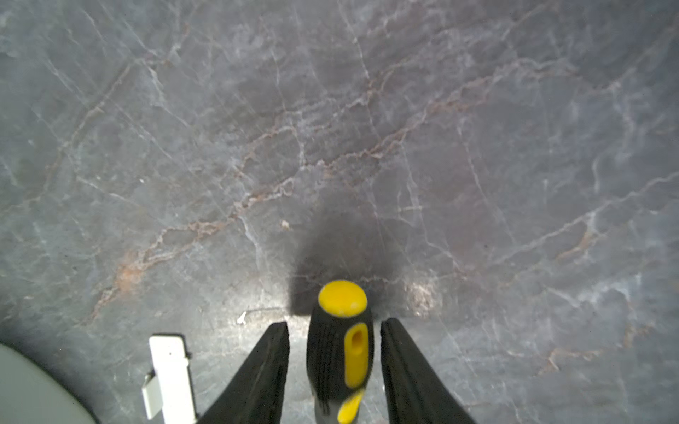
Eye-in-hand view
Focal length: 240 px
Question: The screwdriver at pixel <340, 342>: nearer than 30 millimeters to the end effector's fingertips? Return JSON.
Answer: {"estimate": true}

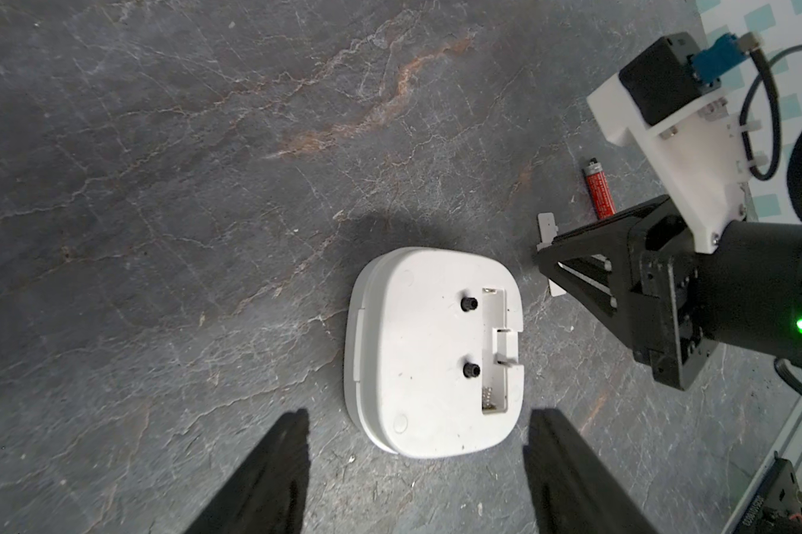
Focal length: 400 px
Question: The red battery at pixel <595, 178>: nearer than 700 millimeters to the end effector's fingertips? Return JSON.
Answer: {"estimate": true}

